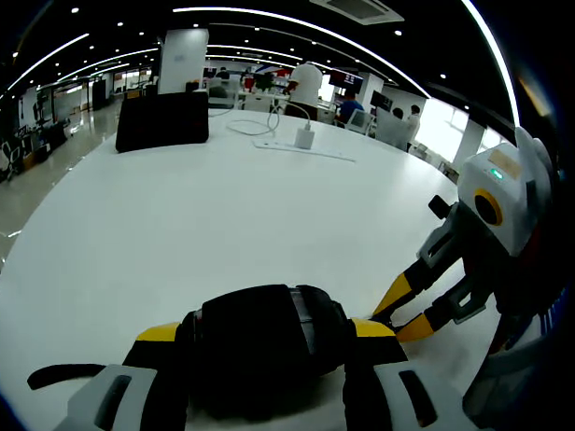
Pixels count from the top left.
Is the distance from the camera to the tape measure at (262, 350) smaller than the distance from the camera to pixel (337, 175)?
Yes
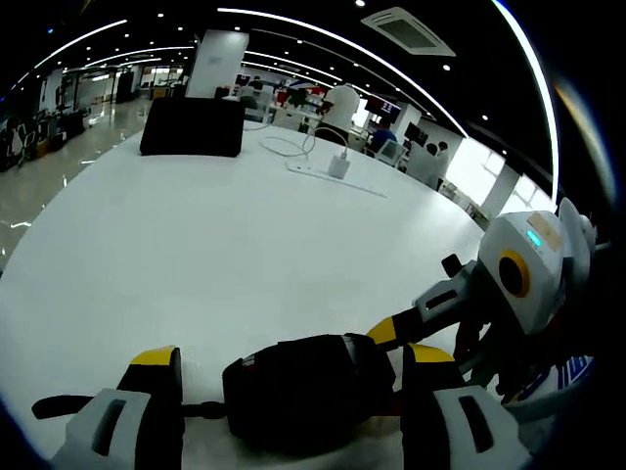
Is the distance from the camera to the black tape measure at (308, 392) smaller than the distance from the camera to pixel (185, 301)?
Yes
